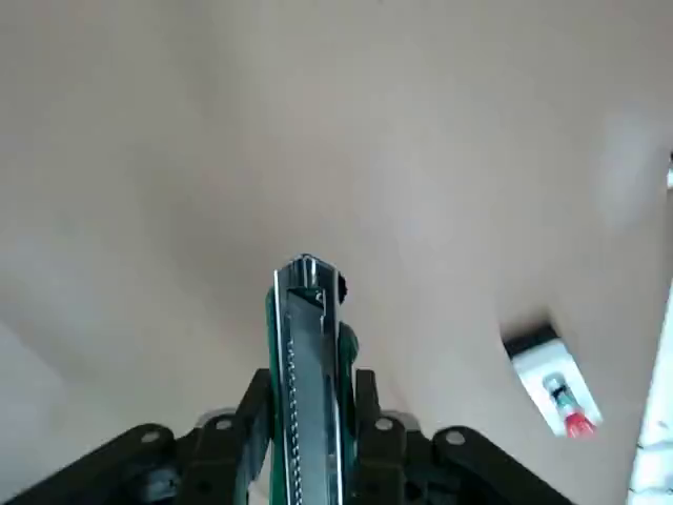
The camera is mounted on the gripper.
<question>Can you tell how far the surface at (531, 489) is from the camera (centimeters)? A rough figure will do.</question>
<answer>Around 8 cm.</answer>
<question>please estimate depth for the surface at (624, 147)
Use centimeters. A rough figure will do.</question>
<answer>It's 43 cm away.</answer>
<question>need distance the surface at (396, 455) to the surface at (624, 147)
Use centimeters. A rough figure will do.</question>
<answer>Around 47 cm, point to point.</answer>
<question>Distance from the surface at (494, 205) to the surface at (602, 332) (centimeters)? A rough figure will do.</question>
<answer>29 cm</answer>
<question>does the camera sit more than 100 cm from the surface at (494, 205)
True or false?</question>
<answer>False.</answer>
